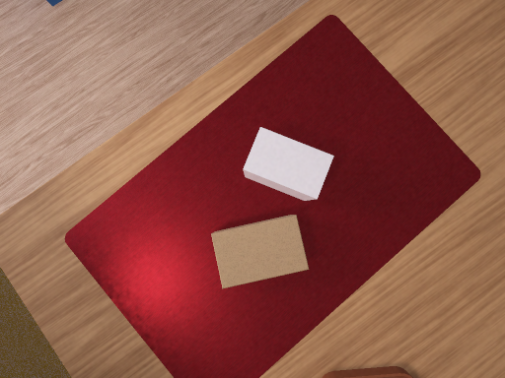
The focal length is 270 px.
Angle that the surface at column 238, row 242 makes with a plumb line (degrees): 90°
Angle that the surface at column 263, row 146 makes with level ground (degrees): 0°
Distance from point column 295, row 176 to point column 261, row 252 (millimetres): 94 millimeters
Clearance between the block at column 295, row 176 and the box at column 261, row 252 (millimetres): 21 millimeters
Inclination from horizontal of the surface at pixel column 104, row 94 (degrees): 0°
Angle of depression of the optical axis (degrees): 86°
